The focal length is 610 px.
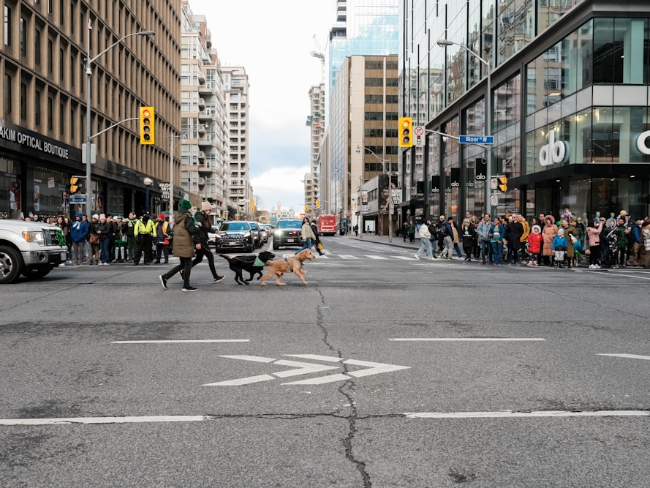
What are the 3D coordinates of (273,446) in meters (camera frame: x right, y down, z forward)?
(-0.33, 1.29, 3.89)

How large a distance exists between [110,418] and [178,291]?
8.66 meters

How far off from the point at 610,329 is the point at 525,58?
3074cm

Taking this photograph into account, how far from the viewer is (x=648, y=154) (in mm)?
28996

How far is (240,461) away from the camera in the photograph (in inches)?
143

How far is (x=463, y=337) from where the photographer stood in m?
7.74

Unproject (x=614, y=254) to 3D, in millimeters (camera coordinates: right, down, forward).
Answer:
(10345, 367, 22225)

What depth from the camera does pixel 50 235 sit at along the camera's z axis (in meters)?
15.1

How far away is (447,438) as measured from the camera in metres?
4.07

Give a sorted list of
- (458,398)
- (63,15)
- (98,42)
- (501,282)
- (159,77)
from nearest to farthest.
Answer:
(458,398) → (501,282) → (63,15) → (98,42) → (159,77)

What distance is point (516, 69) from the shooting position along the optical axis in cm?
3723

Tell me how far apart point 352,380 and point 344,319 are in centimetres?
362

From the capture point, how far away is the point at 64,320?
887 cm

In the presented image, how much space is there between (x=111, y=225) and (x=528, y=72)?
25525 mm

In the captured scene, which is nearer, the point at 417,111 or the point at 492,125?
the point at 492,125

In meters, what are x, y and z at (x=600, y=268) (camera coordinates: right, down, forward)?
(9.51, 0.86, 21.45)

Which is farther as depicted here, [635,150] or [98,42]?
[98,42]

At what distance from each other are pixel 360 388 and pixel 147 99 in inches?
2141

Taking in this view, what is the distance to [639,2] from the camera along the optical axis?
28540 millimetres

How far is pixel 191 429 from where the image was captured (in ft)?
13.8

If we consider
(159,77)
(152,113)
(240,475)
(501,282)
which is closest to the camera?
(240,475)

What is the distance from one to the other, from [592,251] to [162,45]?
51641mm

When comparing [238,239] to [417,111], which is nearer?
[238,239]
